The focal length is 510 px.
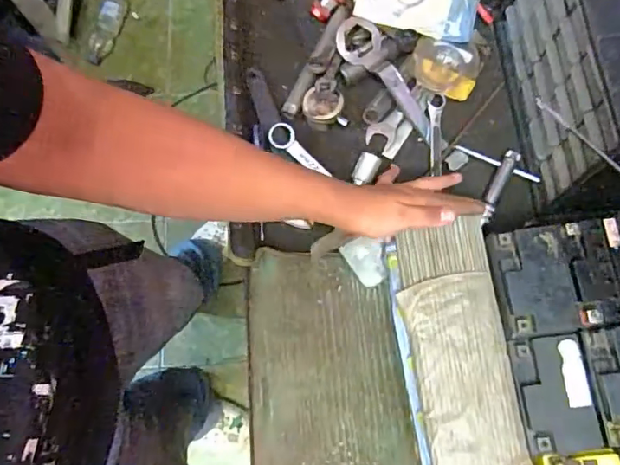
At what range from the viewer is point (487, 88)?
673 millimetres

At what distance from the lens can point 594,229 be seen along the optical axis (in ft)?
1.69

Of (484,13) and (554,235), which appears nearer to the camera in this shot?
(554,235)

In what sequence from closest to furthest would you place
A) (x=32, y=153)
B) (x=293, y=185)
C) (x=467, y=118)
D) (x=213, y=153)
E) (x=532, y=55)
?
1. (x=32, y=153)
2. (x=213, y=153)
3. (x=293, y=185)
4. (x=532, y=55)
5. (x=467, y=118)

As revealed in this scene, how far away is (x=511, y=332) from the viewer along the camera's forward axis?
1.703 ft

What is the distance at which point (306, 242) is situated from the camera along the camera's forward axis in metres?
0.63

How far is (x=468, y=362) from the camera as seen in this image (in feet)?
1.70

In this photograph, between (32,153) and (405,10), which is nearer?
(32,153)

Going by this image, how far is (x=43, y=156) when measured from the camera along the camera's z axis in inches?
13.66

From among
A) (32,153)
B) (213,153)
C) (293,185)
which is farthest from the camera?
(293,185)

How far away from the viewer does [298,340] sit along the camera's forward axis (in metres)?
0.61

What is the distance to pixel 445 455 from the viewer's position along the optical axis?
1.623ft

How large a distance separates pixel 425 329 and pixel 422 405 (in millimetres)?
75

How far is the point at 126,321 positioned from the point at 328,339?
24.5cm

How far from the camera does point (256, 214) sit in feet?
1.59

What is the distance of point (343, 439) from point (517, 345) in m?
0.22

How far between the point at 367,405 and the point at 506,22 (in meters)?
0.53

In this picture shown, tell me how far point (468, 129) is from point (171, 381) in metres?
0.84

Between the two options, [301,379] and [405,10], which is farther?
[405,10]

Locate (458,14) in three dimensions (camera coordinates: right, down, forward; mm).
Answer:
(200, -293, 666)

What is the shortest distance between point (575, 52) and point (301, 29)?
39.1cm

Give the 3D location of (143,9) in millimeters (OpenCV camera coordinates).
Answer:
(-530, -717, 1642)

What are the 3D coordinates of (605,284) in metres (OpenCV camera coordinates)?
(0.299, 0.052, 0.503)
